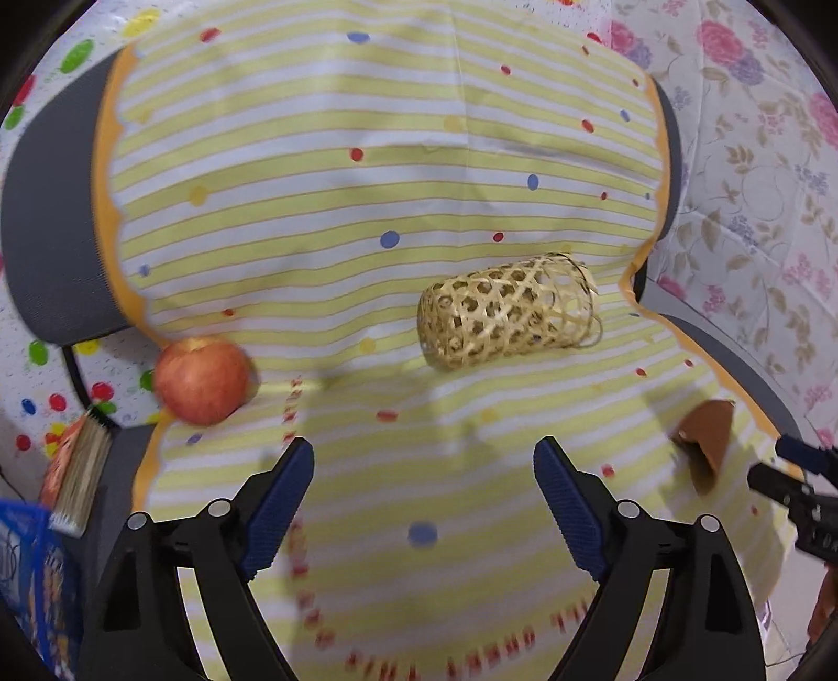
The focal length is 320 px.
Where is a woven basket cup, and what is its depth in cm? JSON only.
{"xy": [519, 308], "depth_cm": 22.5}
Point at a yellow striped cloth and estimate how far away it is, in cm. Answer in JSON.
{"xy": [298, 164], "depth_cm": 16.7}
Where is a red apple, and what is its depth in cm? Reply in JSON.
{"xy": [202, 376], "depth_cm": 19.5}
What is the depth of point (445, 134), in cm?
18.9
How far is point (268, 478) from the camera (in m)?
0.083
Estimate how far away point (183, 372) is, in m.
0.188
